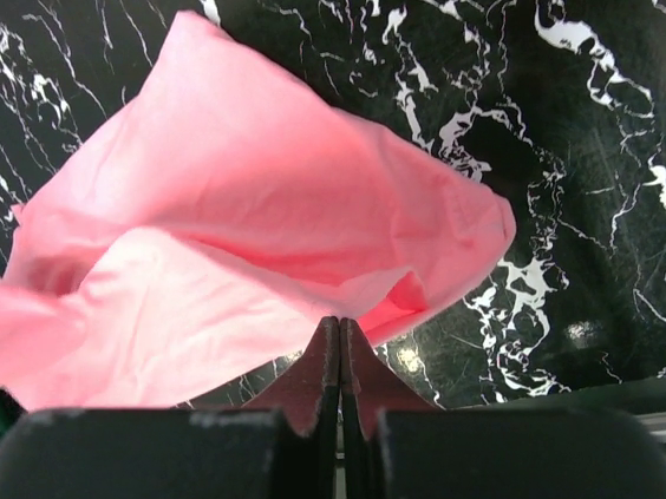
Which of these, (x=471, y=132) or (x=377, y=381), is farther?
(x=471, y=132)

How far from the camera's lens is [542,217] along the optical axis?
0.301 metres

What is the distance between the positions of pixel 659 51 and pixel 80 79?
1.387 ft

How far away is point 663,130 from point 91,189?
1.425 ft

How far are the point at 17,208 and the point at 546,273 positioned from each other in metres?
0.489

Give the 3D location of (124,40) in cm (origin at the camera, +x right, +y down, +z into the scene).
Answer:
(-16.5, -16.5, 37.4)

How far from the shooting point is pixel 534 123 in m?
0.286

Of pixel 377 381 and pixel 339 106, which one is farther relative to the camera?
pixel 339 106

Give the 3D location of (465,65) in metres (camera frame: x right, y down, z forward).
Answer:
(0.083, -0.115, 0.291)

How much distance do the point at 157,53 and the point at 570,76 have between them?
297 mm

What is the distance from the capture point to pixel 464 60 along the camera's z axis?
0.290m

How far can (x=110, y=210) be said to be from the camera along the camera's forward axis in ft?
1.347

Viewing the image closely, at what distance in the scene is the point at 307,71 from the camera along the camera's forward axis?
32.8 centimetres

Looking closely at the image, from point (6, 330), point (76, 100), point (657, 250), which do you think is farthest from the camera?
point (76, 100)

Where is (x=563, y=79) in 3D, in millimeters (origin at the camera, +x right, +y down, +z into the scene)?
(138, -101, 274)

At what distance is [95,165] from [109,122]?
0.042m

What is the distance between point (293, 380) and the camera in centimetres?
9.2

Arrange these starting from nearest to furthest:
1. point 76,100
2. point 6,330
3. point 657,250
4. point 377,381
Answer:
point 377,381
point 657,250
point 6,330
point 76,100

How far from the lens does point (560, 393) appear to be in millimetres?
333

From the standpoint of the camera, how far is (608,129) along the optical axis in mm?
273

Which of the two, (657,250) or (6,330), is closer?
(657,250)

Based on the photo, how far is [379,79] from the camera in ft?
1.023

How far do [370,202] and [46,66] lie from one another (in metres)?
0.315
